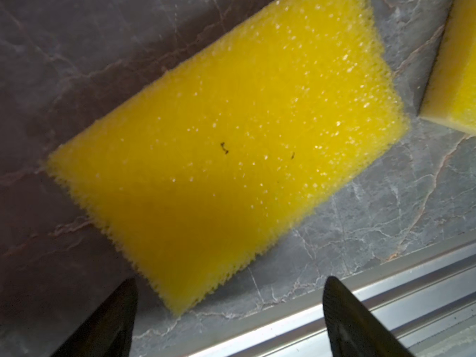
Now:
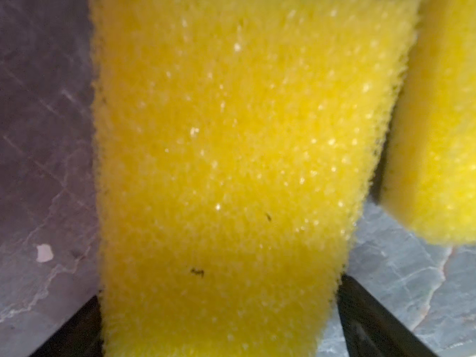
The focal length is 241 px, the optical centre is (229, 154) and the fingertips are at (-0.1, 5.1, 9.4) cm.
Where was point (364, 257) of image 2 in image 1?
[400, 156]
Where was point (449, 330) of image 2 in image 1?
[430, 231]
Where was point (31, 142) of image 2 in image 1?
out of view
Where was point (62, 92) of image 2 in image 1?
out of view
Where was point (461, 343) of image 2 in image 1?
[433, 243]
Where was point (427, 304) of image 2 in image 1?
[423, 205]
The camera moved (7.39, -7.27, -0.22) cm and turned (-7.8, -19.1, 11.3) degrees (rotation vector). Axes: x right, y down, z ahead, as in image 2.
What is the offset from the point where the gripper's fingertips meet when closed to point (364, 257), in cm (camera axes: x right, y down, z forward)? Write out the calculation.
Match in image 1: (400, 156)
Lens distortion: small
Corrected for the turn = (400, 156) rotated by (7.8, 19.1, -11.3) degrees = (564, 58)
Parallax in x = 564 - 364 = 200 px
Pixels from centre = 564 - 229 = 335 px
Depth = (focal length * move right - pixels from centre * move ahead) / parallax = (241 * 7.39 - 335 * (-0.22)) / 200 = (1780.99 - (-73.7)) / 200 = 1854.69 / 200 = 9.3 cm
Right of the camera ~ 5.2 cm
Down from the camera ~ 3.7 cm
From the fingertips = (right, down, depth) - fingertips = (5.2, 3.7, 9.3) - (-0.1, 5.1, 9.4) = (5.3, -1.4, -0.1) cm
If I closed now, would that point be between the fingertips? no
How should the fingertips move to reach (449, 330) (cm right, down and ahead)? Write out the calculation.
Match in image 1: (430, 231)
Lens distortion: small
Corrected for the turn = (430, 231) rotated by (7.8, 19.1, -11.3) degrees = (633, 156)
Parallax in x = 633 - 449 = 184 px
Pixels from centre = 633 - 229 = 404 px
Depth = (focal length * move right - pixels from centre * move ahead) / parallax = (241 * 7.39 - 404 * (-0.22)) / 184 = (1780.99 - (-88.88)) / 184 = 1869.87 / 184 = 10.2 cm
Right of the camera ~ 9.4 cm
Down from the camera ~ 7.0 cm
From the fingertips = (right, down, depth) - fingertips = (9.4, 7.0, 10.2) - (-0.1, 5.1, 9.4) = (9.5, 1.9, 0.8) cm
If I closed now, would that point be between the fingertips? no
